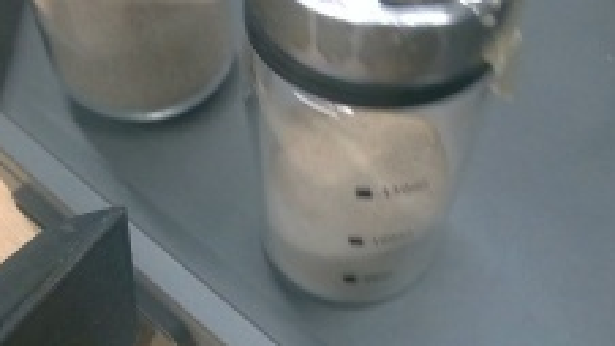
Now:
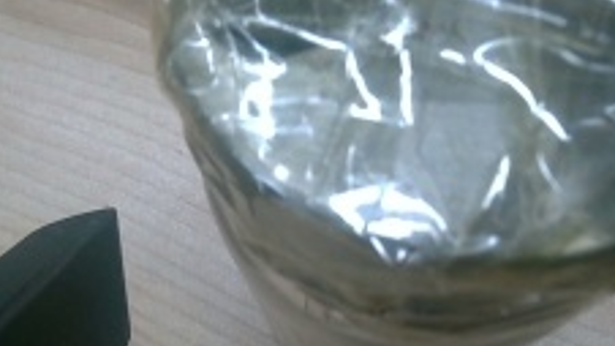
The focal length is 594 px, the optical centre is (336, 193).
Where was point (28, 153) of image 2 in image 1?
out of view
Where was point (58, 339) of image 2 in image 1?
on the gripper
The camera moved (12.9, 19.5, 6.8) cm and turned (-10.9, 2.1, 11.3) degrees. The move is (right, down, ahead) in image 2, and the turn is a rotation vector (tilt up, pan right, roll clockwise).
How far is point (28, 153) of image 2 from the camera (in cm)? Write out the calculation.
In image 1: out of view, so can't triangulate
Estimated depth ~ 15.2 cm
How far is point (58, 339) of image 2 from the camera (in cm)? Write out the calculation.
In image 1: it moves with the camera, so can't triangulate
Estimated depth ~ 7.4 cm
